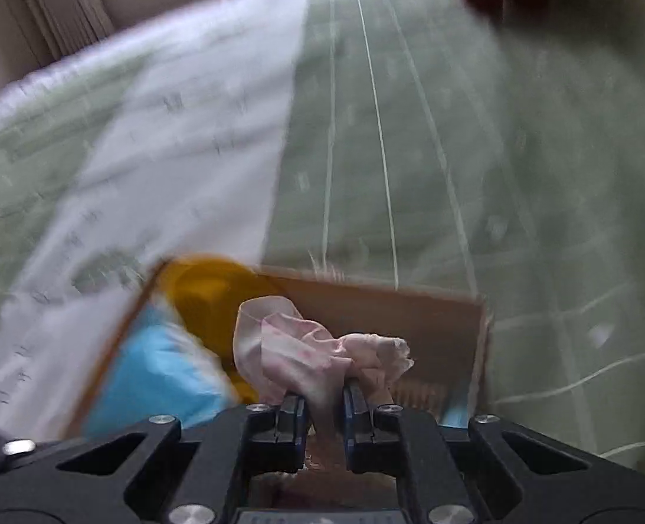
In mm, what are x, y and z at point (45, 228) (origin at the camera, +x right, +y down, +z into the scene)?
(-334, -44, 456)

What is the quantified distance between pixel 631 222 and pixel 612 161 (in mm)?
73

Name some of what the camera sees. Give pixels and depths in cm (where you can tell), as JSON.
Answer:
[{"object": "blue pack", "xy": [157, 375]}, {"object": "crumpled pink cloth", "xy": [310, 351]}, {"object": "yellow plush toy", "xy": [210, 292], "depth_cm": 20.7}]

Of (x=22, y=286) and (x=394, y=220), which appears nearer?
(x=394, y=220)

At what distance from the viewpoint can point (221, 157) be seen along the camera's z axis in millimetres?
438

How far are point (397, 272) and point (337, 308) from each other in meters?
0.09

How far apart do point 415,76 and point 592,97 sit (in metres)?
0.20

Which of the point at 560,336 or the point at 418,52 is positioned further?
the point at 418,52

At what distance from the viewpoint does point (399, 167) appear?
359 millimetres

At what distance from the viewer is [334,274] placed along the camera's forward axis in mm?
300

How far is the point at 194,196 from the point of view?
403 mm

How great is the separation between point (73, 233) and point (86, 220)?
2.1 centimetres

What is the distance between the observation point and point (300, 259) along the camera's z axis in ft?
1.04

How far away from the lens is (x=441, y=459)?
2.68 inches

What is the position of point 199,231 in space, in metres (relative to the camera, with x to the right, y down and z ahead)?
(-0.104, -0.027, 0.365)

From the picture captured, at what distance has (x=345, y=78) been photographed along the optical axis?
1.621ft

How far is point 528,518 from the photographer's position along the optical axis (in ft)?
0.17

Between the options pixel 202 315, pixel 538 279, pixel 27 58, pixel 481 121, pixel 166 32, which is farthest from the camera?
pixel 27 58
